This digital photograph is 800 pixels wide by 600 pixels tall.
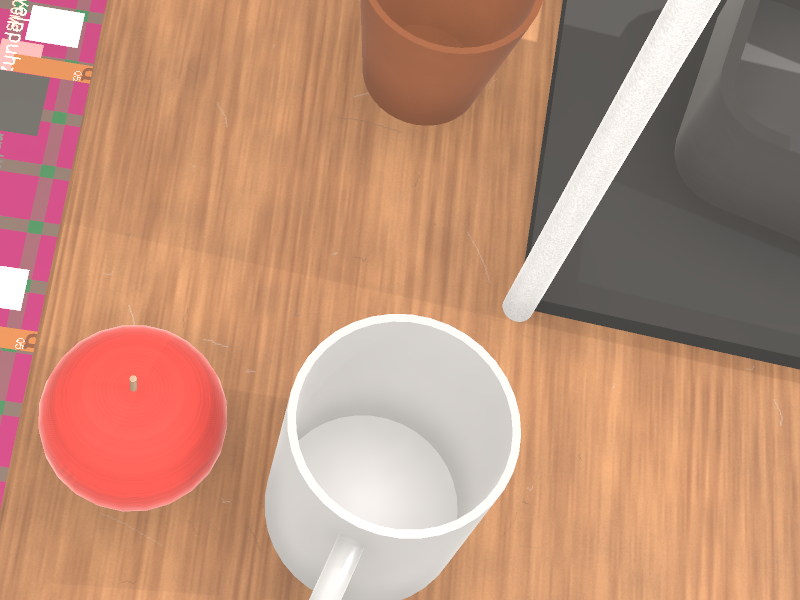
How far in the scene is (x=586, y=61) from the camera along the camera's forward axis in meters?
0.697

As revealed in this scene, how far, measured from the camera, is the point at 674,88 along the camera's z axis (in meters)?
0.699

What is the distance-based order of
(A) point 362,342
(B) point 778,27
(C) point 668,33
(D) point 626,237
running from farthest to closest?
(B) point 778,27 → (D) point 626,237 → (A) point 362,342 → (C) point 668,33

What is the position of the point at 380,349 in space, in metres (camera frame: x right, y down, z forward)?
(-0.007, 0.018, 0.550)

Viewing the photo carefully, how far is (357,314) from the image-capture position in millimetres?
640

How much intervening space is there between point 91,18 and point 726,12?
0.825m

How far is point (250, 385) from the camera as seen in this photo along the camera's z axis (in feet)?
2.032

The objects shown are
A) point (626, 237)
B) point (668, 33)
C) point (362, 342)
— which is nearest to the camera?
point (668, 33)

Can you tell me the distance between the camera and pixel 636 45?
705 millimetres

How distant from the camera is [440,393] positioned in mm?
573

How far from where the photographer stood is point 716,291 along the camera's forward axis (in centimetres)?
65.8

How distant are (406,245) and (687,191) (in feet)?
0.431

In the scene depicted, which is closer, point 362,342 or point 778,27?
point 362,342

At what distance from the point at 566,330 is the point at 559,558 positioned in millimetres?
102

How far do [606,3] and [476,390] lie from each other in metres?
0.250

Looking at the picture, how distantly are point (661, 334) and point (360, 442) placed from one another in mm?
144

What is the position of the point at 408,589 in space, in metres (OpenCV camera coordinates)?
(0.003, 0.112, 0.577)

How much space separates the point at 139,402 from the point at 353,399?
3.72 inches

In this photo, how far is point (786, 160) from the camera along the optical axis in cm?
62.8

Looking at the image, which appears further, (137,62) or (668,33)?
(137,62)

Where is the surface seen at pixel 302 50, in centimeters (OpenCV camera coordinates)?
(-4.5, -11.5, 68.9)

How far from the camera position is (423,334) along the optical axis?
1.758 feet
